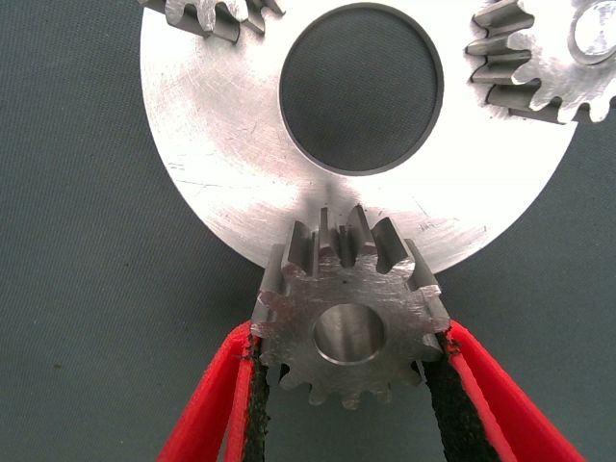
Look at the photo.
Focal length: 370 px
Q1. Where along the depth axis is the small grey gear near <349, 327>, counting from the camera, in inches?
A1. 3.3 inches.

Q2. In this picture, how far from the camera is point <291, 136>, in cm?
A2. 12.0 centimeters.

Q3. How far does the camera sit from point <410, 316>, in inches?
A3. 3.0 inches.

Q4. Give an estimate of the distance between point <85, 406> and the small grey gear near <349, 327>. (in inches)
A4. 6.2 inches.

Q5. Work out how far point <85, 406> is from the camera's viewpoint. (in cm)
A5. 17.3 centimeters.

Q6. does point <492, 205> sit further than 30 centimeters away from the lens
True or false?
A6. False.

